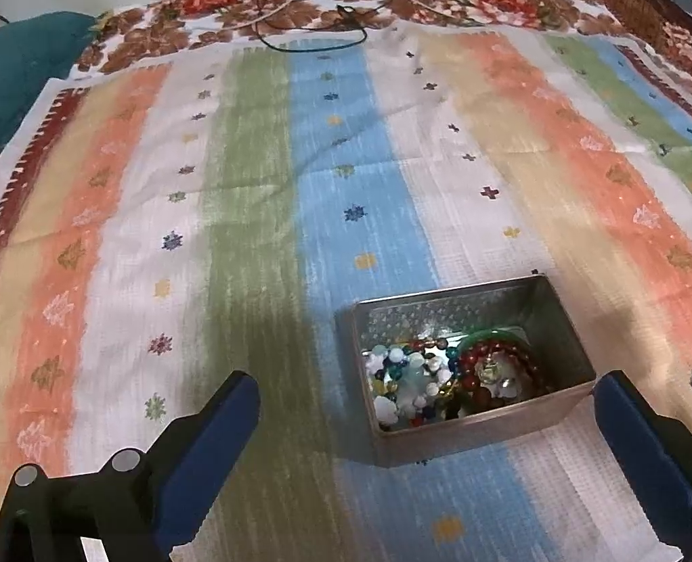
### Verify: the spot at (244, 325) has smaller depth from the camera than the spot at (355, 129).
yes

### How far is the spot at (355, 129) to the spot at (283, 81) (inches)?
6.9 inches

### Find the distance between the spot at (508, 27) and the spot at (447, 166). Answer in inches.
20.7 inches

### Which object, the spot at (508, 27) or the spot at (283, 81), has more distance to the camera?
the spot at (508, 27)

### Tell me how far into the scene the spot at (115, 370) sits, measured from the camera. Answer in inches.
12.0 inches

